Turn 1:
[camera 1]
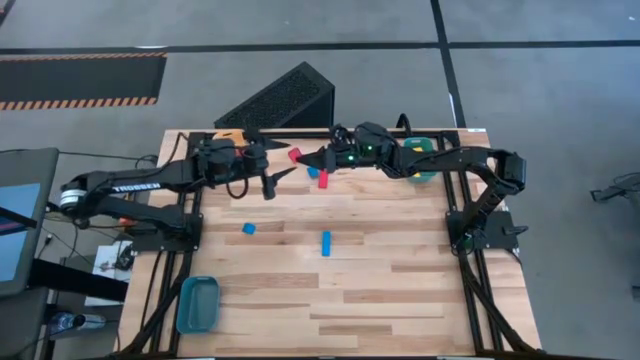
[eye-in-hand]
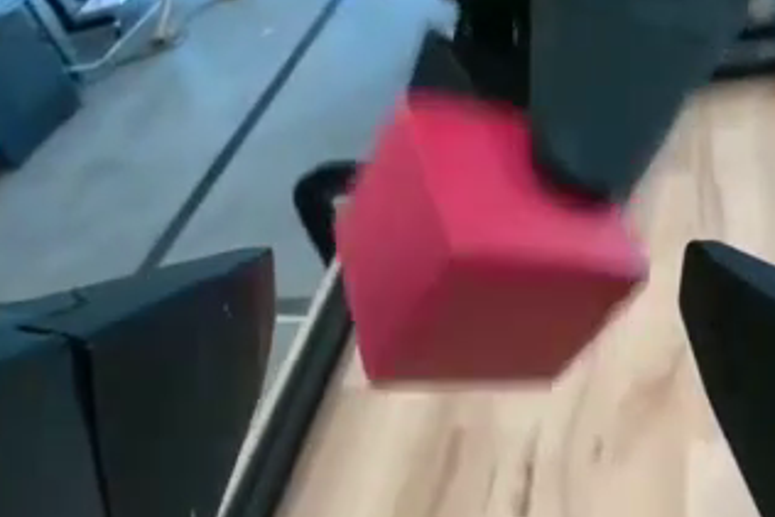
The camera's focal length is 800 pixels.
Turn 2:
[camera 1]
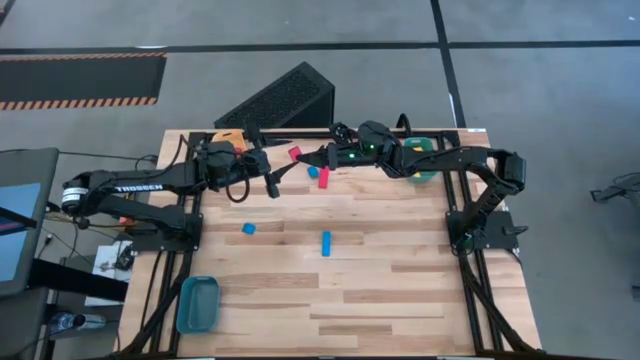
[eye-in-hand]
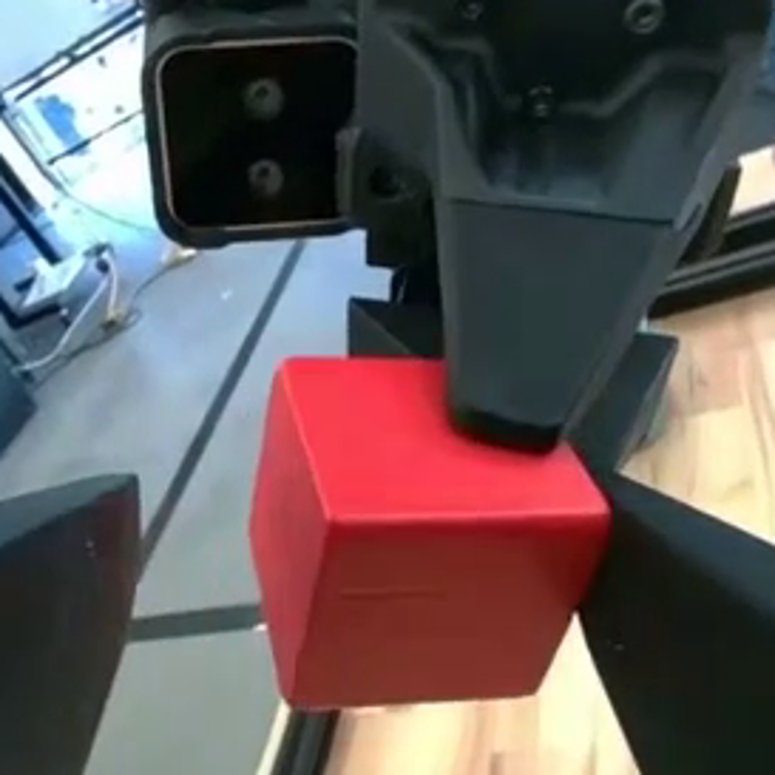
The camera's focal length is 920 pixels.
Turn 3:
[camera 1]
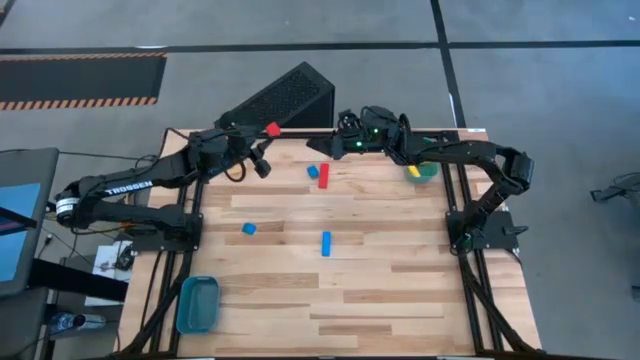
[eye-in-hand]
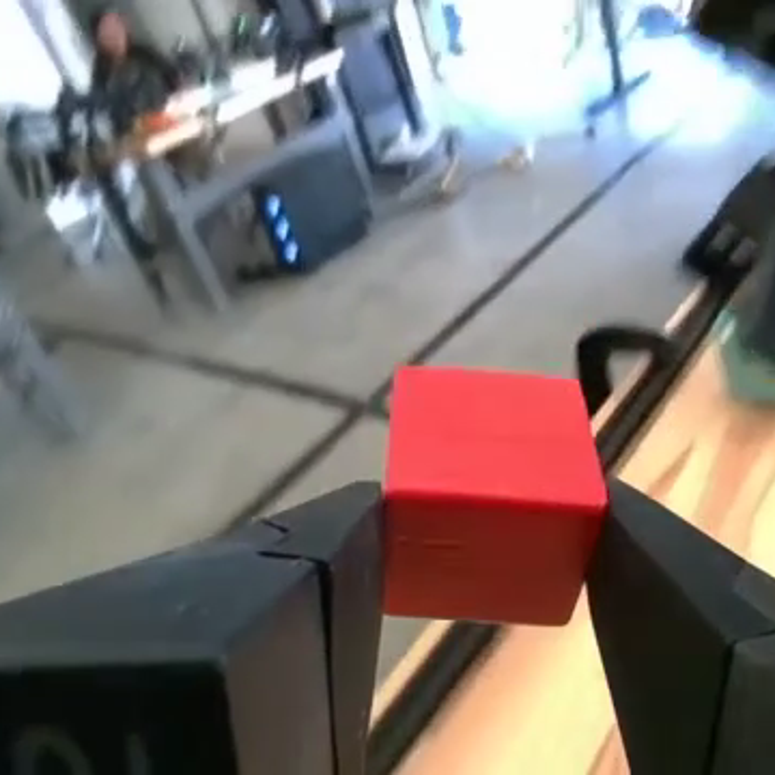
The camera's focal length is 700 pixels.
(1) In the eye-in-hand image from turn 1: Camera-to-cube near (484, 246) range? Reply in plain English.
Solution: The depth of the cube near (484, 246) is 4 inches.
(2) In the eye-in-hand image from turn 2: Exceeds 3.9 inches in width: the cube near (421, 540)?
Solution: no
